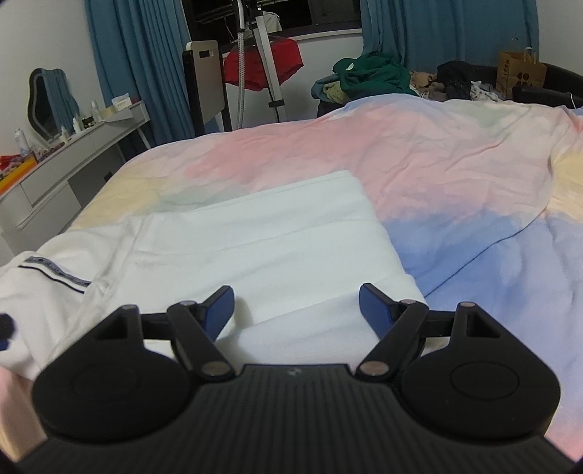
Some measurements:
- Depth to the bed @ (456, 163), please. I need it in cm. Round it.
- Roughly 35 cm from the viewpoint.
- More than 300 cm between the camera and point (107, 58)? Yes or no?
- no
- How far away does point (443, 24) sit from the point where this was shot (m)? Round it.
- Its depth is about 1.15 m.
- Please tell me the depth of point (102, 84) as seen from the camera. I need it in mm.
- Depth: 1543 mm.
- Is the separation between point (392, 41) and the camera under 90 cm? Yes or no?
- no
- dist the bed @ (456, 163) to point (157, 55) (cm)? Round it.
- They're about 202 cm apart.
